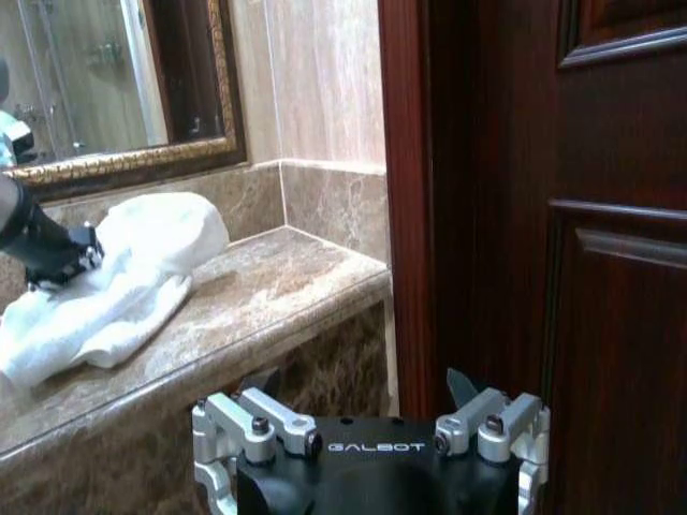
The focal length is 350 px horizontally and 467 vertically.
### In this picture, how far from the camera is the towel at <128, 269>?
Approximately 46.4 cm.

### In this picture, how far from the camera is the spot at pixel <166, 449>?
Approximately 41.1 cm.

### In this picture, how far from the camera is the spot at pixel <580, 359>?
Approximately 47.2 cm.

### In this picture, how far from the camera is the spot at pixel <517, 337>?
Approximately 53.7 cm.

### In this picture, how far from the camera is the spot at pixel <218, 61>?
Approximately 70.4 cm.

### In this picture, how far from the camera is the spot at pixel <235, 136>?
Approximately 74.5 cm.

